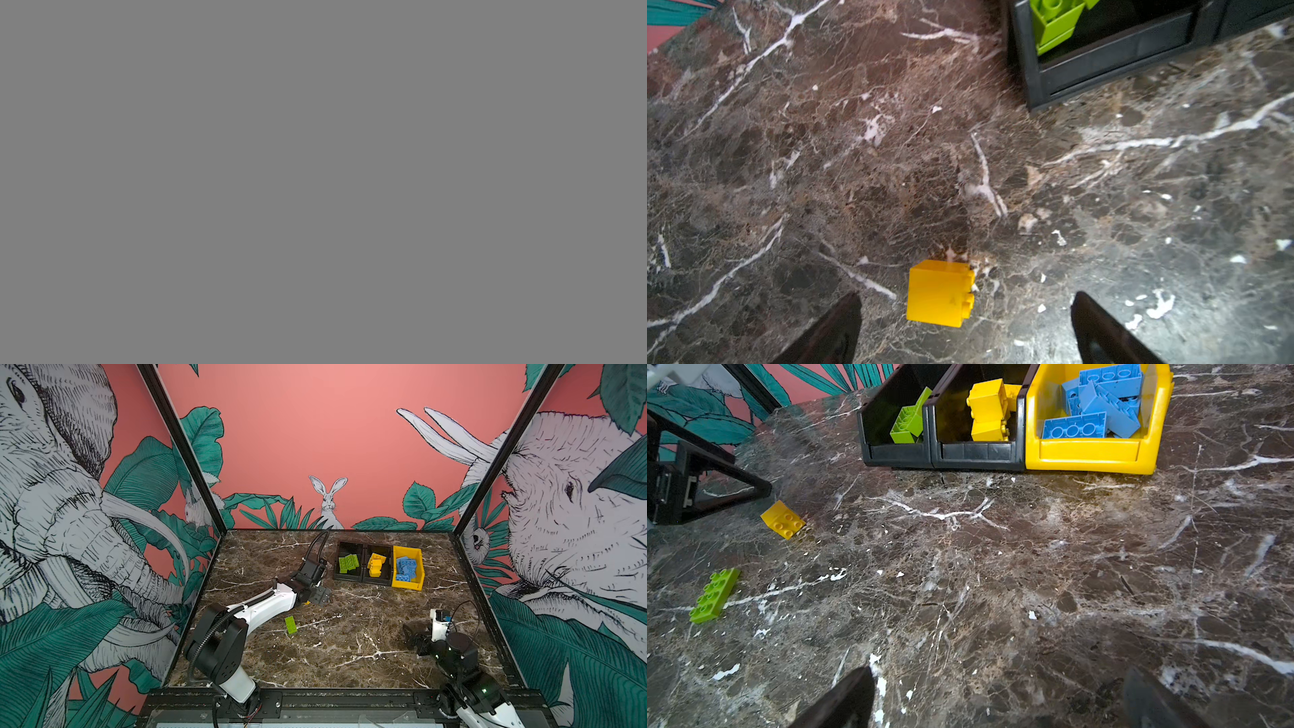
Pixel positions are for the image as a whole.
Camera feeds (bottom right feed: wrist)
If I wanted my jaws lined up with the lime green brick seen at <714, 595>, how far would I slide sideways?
Left: 35.0 cm.
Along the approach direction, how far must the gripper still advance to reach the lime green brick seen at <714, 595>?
19.9 cm.
